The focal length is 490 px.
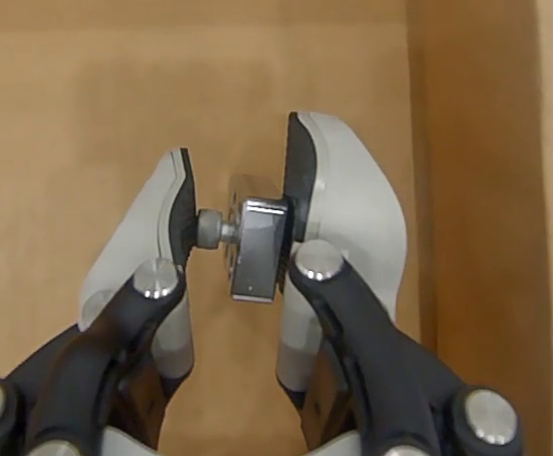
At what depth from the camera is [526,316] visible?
0.117 meters

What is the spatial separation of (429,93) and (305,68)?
0.135ft

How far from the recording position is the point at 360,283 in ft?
0.300

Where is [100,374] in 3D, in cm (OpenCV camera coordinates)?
(-2.6, 2.2, 7.4)

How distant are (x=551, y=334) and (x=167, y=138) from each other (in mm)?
115

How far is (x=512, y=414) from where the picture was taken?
78 millimetres

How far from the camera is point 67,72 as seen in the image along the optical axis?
15.1 cm

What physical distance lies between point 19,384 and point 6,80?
116 mm

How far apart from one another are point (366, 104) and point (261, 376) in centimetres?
9.7

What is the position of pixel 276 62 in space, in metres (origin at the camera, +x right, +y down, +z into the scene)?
(0.002, -0.055, 0.156)

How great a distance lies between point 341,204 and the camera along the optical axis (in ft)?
0.345

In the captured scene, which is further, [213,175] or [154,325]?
[213,175]

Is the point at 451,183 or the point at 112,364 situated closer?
the point at 112,364

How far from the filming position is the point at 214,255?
16.3 cm

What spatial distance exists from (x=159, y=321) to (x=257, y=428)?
10.0 centimetres

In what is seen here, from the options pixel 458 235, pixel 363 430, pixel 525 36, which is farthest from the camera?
pixel 458 235

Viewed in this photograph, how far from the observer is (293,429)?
173 millimetres

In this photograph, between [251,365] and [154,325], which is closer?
[154,325]

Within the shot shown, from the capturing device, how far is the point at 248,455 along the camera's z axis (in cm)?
17.3

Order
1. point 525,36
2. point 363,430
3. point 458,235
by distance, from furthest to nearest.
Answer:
point 458,235 > point 525,36 > point 363,430

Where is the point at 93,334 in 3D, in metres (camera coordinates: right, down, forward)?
(-0.029, 0.017, 0.080)

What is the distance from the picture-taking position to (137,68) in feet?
0.502

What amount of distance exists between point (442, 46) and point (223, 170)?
0.078m
